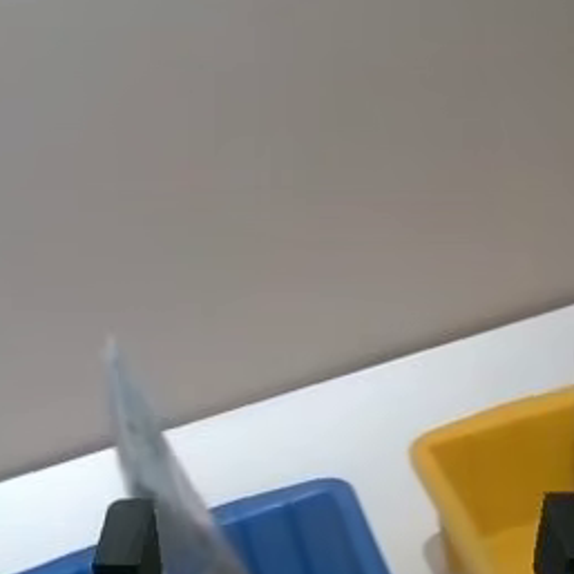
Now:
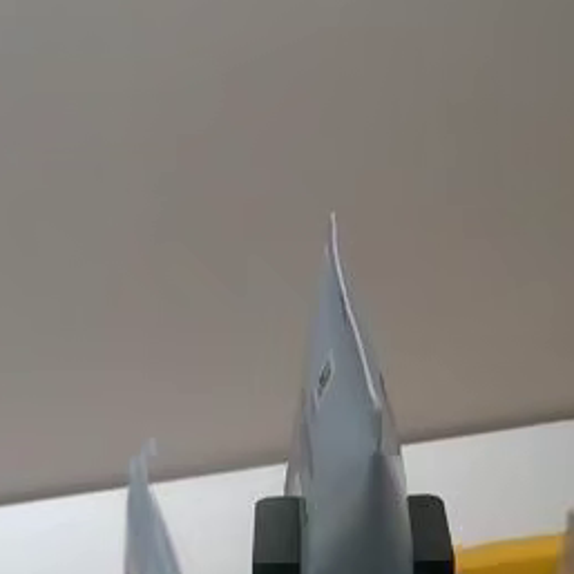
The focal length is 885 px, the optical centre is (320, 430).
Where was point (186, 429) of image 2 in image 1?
[217, 361]
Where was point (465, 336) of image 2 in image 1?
[479, 219]
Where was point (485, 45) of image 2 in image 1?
out of view
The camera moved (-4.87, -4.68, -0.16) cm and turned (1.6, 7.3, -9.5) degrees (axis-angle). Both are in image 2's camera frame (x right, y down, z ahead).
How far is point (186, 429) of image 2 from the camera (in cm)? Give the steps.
In image 1: (217, 361)
Lens distortion: small
Without the rotation = (217, 361) rotated by (-1.6, -7.3, 9.5) degrees = (112, 359)
Disparity in x = 112 - 186 = -74 px
Pixels from centre = 112 - 320 = -208 px
Depth = (focal length * move right - pixels from centre * move ahead) / disparity = (885 * (-4.87) - (-208) * (-0.16)) / (-74) = (-4309.95 - 33.28) / (-74) = -4343.23 / (-74) = 58.7 cm
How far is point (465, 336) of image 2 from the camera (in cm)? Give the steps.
In image 1: (479, 219)
Lens distortion: small
Without the rotation = (479, 219) rotated by (-1.6, -7.3, 9.5) degrees = (394, 267)
Disparity in x = 394 - 465 = -71 px
Pixels from centre = 394 - 320 = 74 px
Depth = (focal length * move right - pixels from centre * move ahead) / disparity = (885 * (-4.87) - 74 * (-0.16)) / (-71) = (-4309.95 - (-11.84)) / (-71) = -4298.11 / (-71) = 60.5 cm
